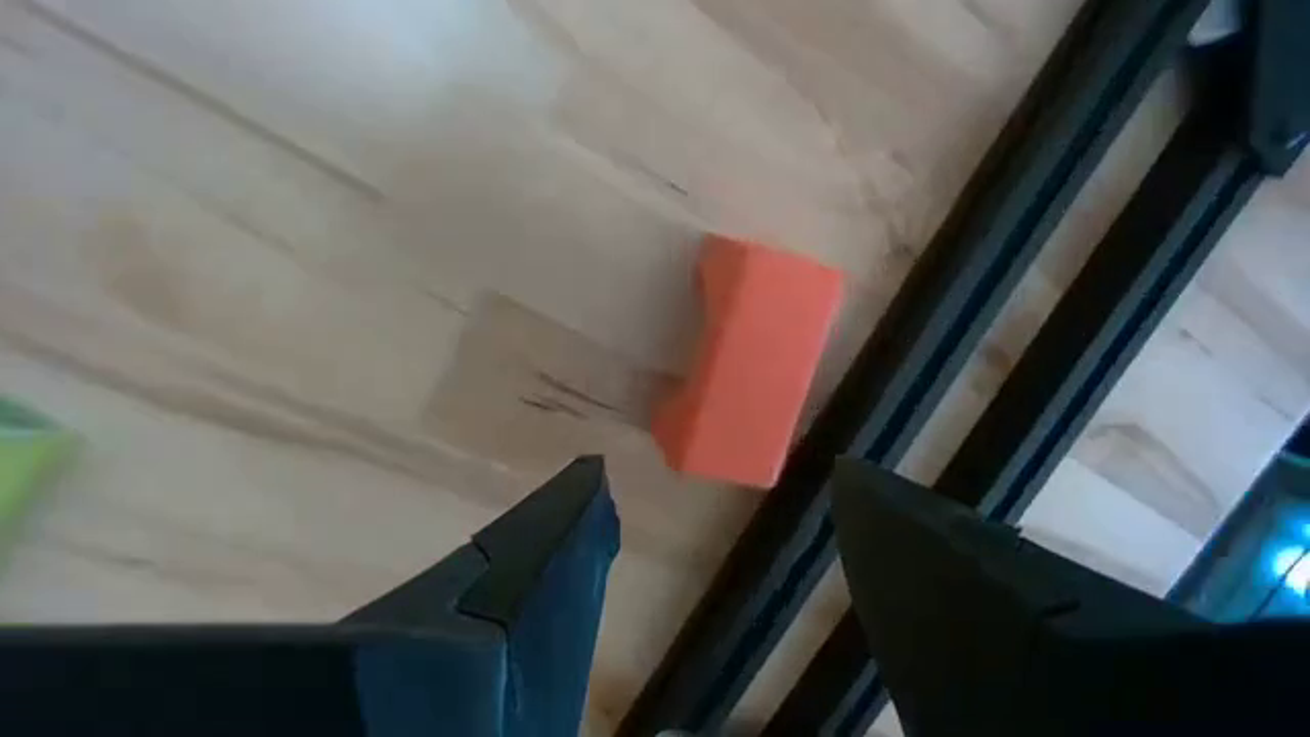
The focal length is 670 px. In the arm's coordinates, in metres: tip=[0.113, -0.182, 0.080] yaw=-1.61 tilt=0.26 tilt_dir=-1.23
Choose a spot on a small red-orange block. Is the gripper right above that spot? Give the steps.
Small red-orange block: pixel (746, 361)
Spot straight below the gripper: (633, 355)
Error right in the image ≈ 0.024 m
Error up in the image ≈ 0.004 m
Image right, in the arm's axes = (cos(yaw), sin(yaw)) = (cos(-1.61), sin(-1.61)) = (-0.039, -0.999)
Image up, in the arm's axes = (-sin(yaw), cos(yaw)) = (0.999, -0.039)
Move = error right × image right + error up × image up = 0.024 × (-0.039, -0.999) + 0.004 × (0.999, -0.039) = (0.003, -0.024) m
Goal = tip + move = (0.113, -0.182) + (0.003, -0.024) = (0.116, -0.206) m
Length of the move = √(0.003² + (-0.024)²) = 0.024 m
Lined up (within 0.02 m)? 0.024 ≥ 0.02, so no
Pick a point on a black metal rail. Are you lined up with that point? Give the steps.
Black metal rail: pixel (913, 365)
Spot straight below the gripper: (633, 355)
Error right in the image ≈ 0.081 m
Error up in the image ≈ -0.004 m
Image right, in the arm's axes = (cos(yaw), sin(yaw)) = (cos(-1.61), sin(-1.61)) = (-0.039, -0.999)
Image up, in the arm's axes = (-sin(yaw), cos(yaw)) = (0.999, -0.039)
Move = error right × image right + error up × image up = 0.081 × (-0.039, -0.999) + (-0.004) × (0.999, -0.039) = (-0.007, -0.081) m
Goal = tip + move = (0.113, -0.182) + (-0.007, -0.081) = (0.106, -0.263) m
Length of the move = √((-0.007)² + (-0.081)²) = 0.081 m
Lined up (within 0.02 m)? 0.081 ≥ 0.02, so no
